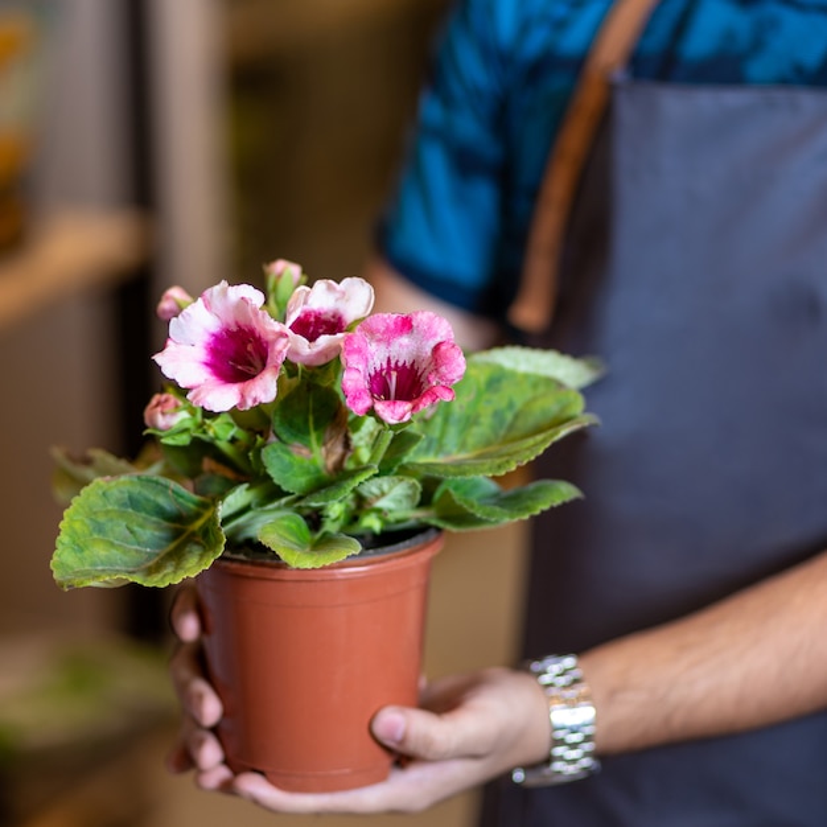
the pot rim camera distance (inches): 40.9
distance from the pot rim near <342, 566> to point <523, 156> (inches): 16.8
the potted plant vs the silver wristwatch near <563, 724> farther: silver wristwatch
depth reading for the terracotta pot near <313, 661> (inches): 42.0
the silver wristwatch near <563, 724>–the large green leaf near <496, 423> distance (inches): 7.2
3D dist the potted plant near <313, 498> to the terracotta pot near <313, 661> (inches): 4.1
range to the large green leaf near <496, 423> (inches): 42.6
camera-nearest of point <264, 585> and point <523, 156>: point <264, 585>
